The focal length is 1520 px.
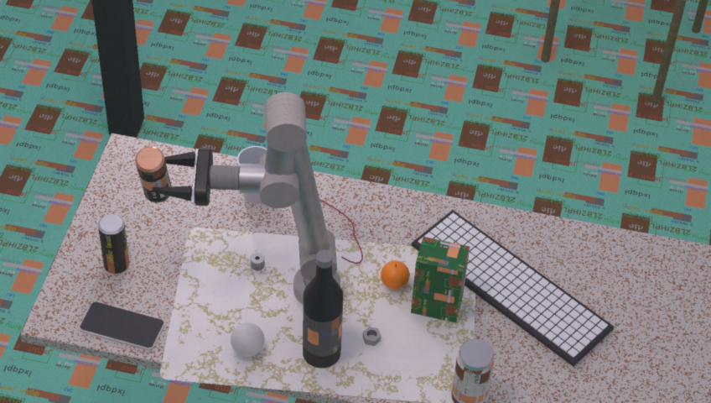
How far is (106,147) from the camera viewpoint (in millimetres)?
3351

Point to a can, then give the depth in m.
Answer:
(113, 243), 3.043 m

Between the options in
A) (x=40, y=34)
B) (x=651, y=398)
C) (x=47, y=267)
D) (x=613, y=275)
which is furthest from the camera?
(x=40, y=34)

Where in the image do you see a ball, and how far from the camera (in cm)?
(247, 339), 294.7 cm

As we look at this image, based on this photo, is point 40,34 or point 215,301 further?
point 40,34

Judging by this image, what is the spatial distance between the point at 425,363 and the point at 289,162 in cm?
52.6

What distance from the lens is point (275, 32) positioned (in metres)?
4.967

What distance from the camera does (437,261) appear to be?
2.954 metres

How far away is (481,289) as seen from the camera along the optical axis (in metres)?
3.106

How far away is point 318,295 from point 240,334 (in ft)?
0.698

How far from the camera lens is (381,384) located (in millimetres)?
2961

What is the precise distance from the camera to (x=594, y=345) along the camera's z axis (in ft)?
9.928

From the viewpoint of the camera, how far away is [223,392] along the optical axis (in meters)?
4.040

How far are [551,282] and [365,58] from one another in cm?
191.9

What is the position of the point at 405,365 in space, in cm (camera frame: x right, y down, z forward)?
(9.8, 32.2, 299.3)

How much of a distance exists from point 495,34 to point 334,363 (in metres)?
2.243

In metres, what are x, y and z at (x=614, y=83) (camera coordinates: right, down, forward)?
(0.829, -0.376, 4.863)

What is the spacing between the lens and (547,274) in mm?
3157

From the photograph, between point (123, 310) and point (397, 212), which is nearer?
point (123, 310)
